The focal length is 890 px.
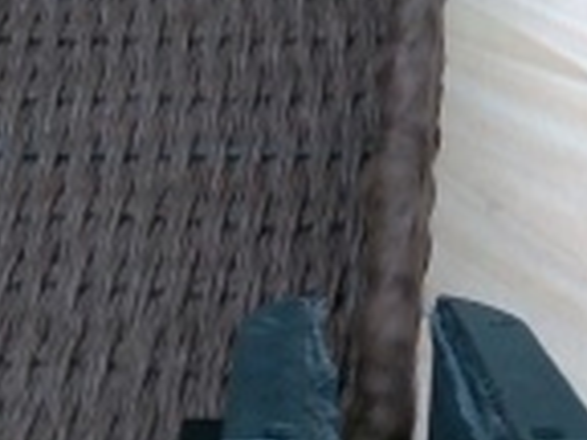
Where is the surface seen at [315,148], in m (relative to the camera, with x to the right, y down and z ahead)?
(0.007, -0.022, 0.280)

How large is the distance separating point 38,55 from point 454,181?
0.499 feet

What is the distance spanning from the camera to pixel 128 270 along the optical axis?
26.3 cm

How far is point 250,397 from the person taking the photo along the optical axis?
8.6 centimetres

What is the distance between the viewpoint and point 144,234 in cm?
26.9

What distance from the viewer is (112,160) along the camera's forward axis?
28.7cm

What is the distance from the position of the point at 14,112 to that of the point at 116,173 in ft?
0.157

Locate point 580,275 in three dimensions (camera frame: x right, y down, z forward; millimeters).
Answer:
(84, 16, 259)

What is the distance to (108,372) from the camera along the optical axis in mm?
242

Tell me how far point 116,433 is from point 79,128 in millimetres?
112

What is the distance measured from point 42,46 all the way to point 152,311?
121mm

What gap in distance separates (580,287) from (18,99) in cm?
19.4

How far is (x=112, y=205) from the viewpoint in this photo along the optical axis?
27.7cm

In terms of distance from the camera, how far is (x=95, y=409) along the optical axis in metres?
0.236

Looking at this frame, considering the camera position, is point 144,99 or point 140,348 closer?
point 140,348

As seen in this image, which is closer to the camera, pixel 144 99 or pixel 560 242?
pixel 560 242

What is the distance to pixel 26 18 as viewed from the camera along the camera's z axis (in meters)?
0.331

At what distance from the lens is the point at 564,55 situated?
0.309 meters

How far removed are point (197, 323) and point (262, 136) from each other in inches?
2.73

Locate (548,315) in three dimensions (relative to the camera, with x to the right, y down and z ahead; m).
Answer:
(0.073, 0.028, 0.252)
